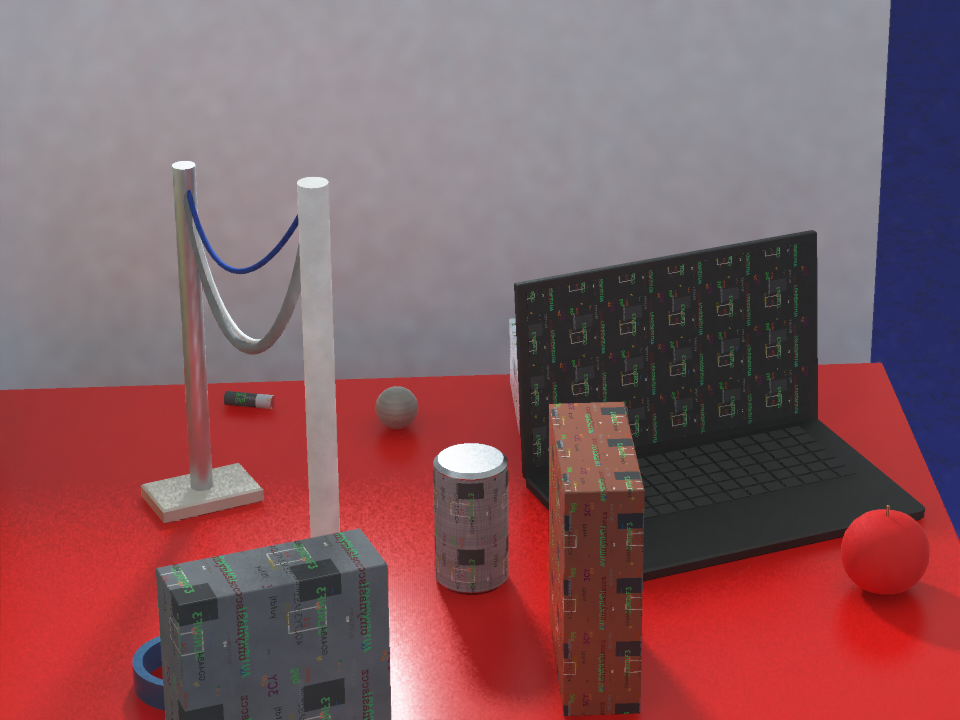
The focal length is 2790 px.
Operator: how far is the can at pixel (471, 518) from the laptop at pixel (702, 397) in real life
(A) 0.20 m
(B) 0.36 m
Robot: B
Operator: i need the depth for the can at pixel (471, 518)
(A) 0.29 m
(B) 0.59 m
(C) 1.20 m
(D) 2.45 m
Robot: D
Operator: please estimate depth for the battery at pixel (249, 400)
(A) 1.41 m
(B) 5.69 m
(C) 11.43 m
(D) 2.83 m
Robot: D
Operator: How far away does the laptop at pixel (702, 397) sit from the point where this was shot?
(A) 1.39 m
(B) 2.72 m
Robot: B
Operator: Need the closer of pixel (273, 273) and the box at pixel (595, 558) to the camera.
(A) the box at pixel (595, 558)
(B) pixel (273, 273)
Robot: A
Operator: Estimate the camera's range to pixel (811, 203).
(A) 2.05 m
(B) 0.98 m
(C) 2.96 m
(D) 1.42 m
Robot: C
